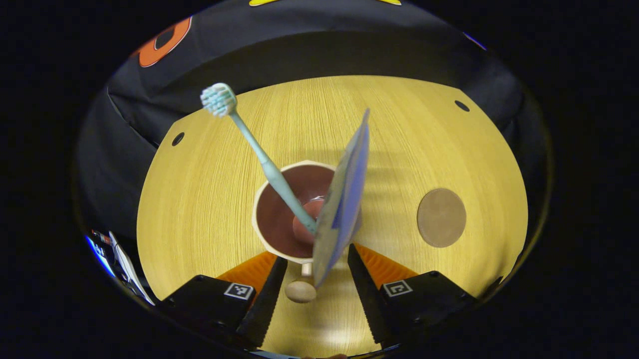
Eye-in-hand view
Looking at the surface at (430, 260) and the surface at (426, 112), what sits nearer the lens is the surface at (430, 260).
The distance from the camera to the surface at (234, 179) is 23 cm.
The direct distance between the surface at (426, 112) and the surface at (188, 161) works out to 53 cm.
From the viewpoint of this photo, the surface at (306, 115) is 27 cm away.
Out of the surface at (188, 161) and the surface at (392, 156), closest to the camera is the surface at (392, 156).
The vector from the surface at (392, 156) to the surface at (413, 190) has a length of 6 cm.
